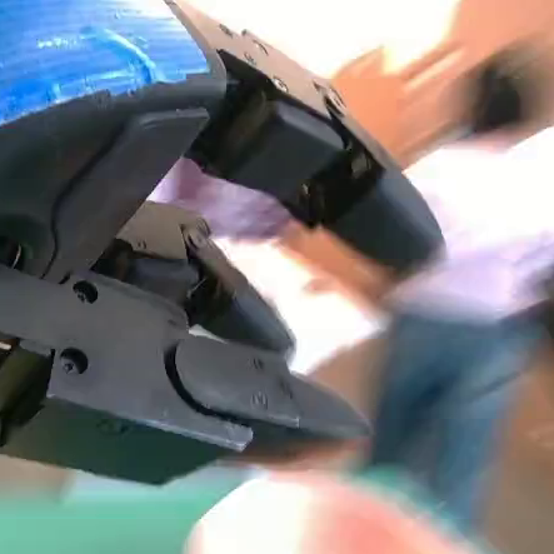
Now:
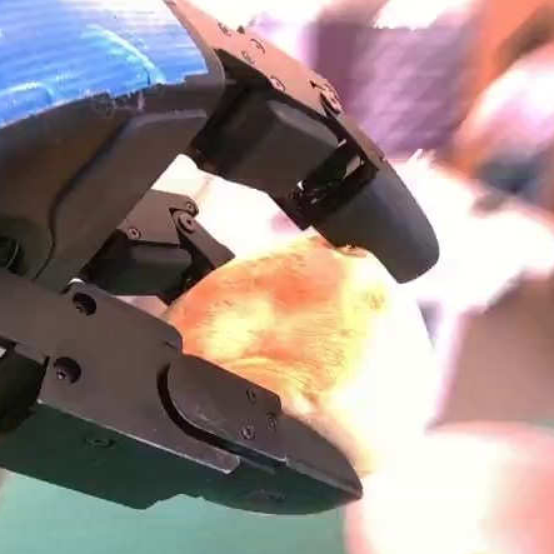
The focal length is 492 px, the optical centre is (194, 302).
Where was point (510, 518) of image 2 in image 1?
[309, 553]
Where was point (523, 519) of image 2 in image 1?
[317, 553]
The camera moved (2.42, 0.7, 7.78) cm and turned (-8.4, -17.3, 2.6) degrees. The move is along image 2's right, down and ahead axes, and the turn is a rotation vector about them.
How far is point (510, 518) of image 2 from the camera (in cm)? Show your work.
Same point in image 1: (309, 553)
Lens distortion: small
Without the rotation = (309, 553) rotated by (8.4, 17.3, -2.6) degrees = (480, 484)
Disparity in y = 484 − 518 = -34 px
Pixels from centre = 484 − 302 = 182 px
Depth = (focal length × move down − pixels from centre × move ahead) ÷ disparity = (492 × 0.7 − 182 × 7.78) ÷ (-34) = (344.4 − 1415.96) ÷ (-34) = -1071.56 ÷ (-34) = 31.5 cm
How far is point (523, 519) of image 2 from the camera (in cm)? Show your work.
Same point in image 1: (317, 553)
Lens distortion: small
Without the rotation = (317, 553) rotated by (8.4, 17.3, -2.6) degrees = (490, 484)
Disparity in y = 484 − 519 = -35 px
Pixels from centre = 484 − 302 = 182 px
Depth = (focal length × move down − pixels from centre × move ahead) ÷ disparity = (492 × 0.7 − 182 × 7.78) ÷ (-35) = (344.4 − 1415.96) ÷ (-35) = -1071.56 ÷ (-35) = 30.6 cm
